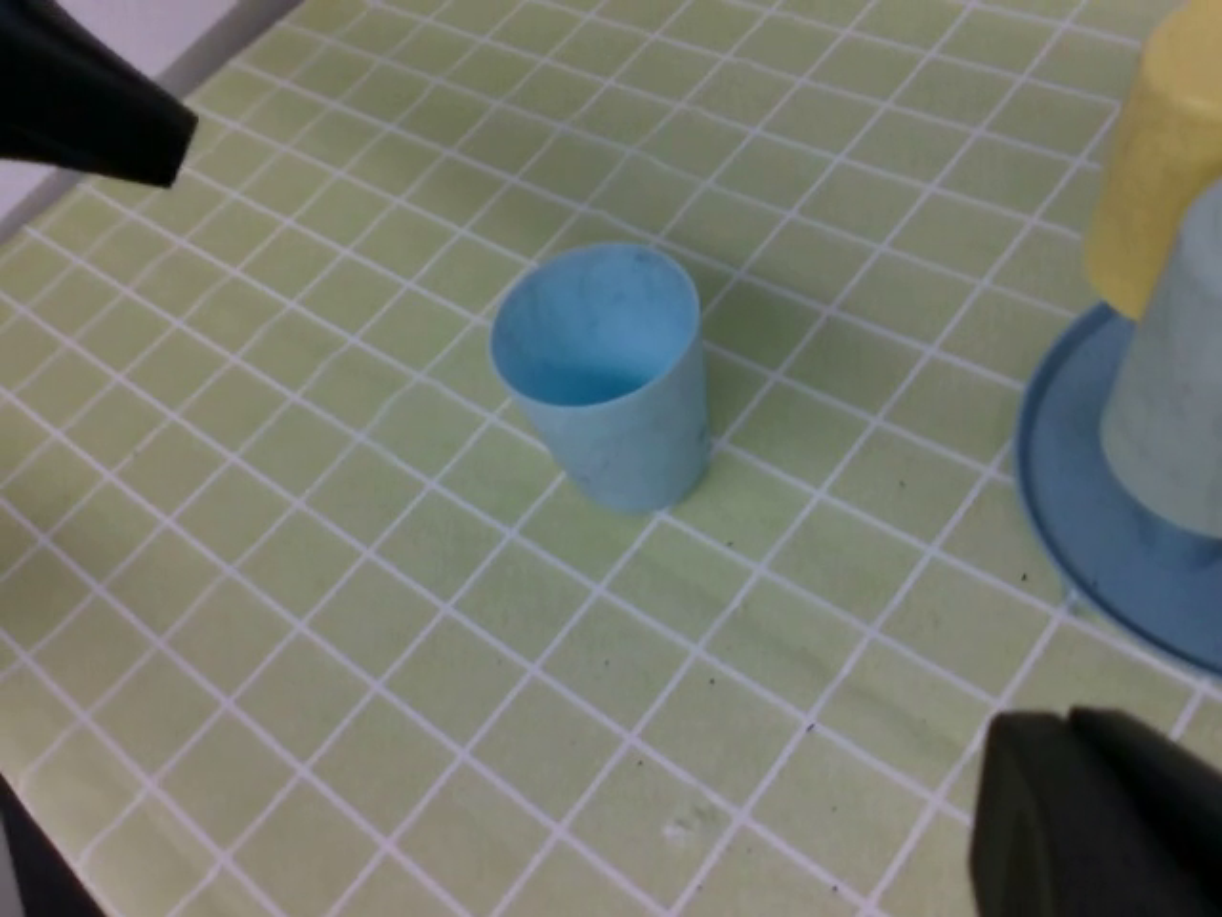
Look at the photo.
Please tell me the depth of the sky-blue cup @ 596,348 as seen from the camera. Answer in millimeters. 473 mm
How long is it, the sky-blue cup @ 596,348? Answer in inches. 4.4 in
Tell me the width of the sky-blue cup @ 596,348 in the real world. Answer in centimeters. 7.5 cm
